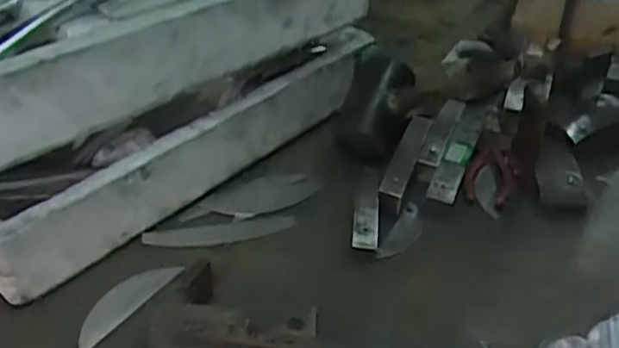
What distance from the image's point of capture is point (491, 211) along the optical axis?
729 mm

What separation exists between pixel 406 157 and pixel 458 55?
0.845 ft

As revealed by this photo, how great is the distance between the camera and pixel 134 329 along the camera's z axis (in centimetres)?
55.3

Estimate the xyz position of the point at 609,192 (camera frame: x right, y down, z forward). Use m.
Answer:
(0.353, 0.022, 0.776)

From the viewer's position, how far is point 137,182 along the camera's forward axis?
2.131 ft

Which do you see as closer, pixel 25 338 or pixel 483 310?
pixel 25 338

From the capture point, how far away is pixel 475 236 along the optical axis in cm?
67.6

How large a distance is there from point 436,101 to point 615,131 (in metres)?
0.271

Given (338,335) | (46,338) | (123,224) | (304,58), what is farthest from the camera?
(304,58)

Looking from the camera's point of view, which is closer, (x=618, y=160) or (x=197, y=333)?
(x=197, y=333)

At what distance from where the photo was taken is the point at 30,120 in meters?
0.541

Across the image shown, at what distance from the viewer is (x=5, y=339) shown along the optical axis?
58.9 cm

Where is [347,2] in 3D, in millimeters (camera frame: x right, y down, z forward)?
(43, -191, 730)

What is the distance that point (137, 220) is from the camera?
67.4cm

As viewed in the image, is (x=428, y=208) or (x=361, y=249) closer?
(x=361, y=249)

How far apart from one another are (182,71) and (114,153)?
11.7cm

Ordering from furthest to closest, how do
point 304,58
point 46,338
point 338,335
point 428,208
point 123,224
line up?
1. point 304,58
2. point 428,208
3. point 123,224
4. point 46,338
5. point 338,335

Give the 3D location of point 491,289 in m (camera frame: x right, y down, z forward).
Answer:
(0.187, 0.119, 0.675)

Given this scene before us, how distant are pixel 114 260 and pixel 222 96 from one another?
9.21 inches

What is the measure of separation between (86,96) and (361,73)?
34.1 centimetres

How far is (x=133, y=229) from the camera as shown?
2.204ft

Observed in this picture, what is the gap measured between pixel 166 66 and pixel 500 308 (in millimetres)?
413

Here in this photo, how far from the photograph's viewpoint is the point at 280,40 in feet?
2.356
